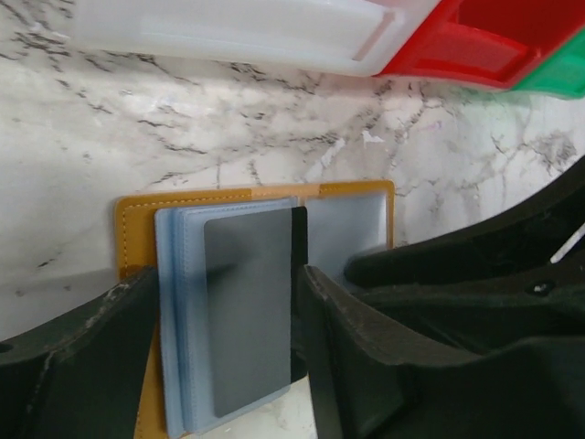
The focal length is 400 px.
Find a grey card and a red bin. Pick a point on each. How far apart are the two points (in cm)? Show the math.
Grey card: pixel (246, 238), depth ≈ 17.1 cm
Red bin: pixel (483, 41), depth ≈ 18.1 cm
Offset in the image plane ≈ 14.2 cm
Depth offset = 18.1 - 17.1 = 1.0 cm
Total distance = sqrt(offset in the image plane^2 + depth offset^2) = sqrt(14.2^2 + 1.0^2) = 14.2 cm
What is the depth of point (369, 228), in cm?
22.5
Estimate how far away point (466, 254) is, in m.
0.189
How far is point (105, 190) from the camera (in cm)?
14.1
